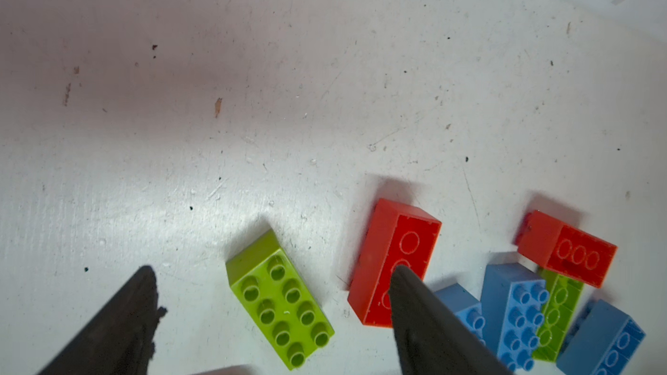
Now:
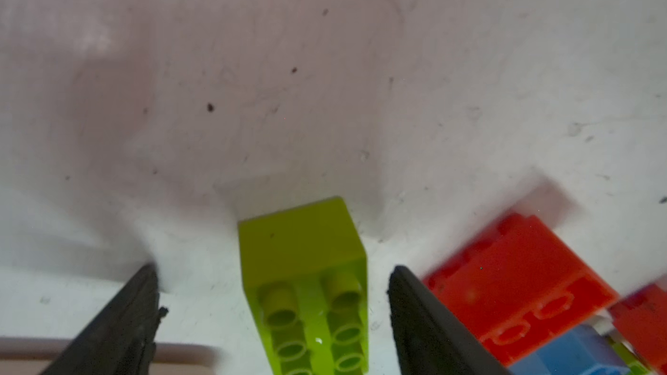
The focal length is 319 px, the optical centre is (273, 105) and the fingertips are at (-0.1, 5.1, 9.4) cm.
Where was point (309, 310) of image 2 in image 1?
[268, 288]
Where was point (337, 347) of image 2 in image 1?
[295, 309]
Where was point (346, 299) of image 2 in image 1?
[280, 271]
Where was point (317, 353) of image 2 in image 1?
[291, 323]
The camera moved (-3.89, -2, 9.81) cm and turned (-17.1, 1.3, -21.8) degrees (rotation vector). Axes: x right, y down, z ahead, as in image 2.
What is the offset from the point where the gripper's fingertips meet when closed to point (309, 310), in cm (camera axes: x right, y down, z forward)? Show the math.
Match in image 1: (268, 288)
Lens distortion: small
Without the rotation = (268, 288) rotated by (17.1, -1.3, 21.8) degrees = (218, 165)
Parallax in y = 165 - 310 = -145 px
Pixels from centre = 165 - 105 = 60 px
Depth = (focal length * move down - pixels from centre * move ahead) / parallax = (319 * (-2) - 60 * 9.81) / (-145) = (-638 - 588.6) / (-145) = -1226.6 / (-145) = 8.5 cm
Right of the camera ≈ 1.0 cm
Down from the camera ≈ 5.1 cm
Offset = (right, down, depth) - fingertips = (1.0, 5.1, 8.5) - (-0.1, 5.1, 9.4) = (1.1, 0.0, -0.9) cm
Between the fingers? yes
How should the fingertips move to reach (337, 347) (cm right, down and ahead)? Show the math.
Match in image 1: (295, 309)
Lens distortion: small
Without the rotation = (295, 309) rotated by (17.1, -1.3, 21.8) degrees = (234, 189)
Parallax in y = 189 - 347 = -158 px
Pixels from centre = 189 - 105 = 84 px
Depth = (focal length * move down - pixels from centre * move ahead) / parallax = (319 * (-2) - 84 * 9.81) / (-158) = (-638 - 824.04) / (-158) = -1462.04 / (-158) = 9.3 cm
Right of the camera ≈ 1.8 cm
Down from the camera ≈ 6.6 cm
Offset = (right, down, depth) - fingertips = (1.8, 6.6, 9.3) - (-0.1, 5.1, 9.4) = (1.9, 1.5, -0.1) cm
Between the fingers? maybe
